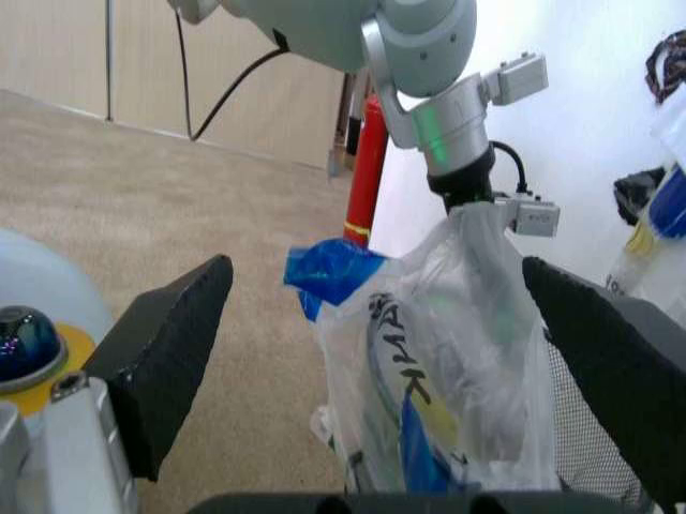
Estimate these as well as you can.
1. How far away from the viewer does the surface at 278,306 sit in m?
0.88 m
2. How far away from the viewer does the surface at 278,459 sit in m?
0.53 m
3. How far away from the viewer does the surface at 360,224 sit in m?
1.22 m
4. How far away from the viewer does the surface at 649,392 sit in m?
0.07 m
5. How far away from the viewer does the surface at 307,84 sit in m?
2.17 m
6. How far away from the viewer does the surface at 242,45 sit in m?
2.00 m
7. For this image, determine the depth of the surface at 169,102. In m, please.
2.03 m
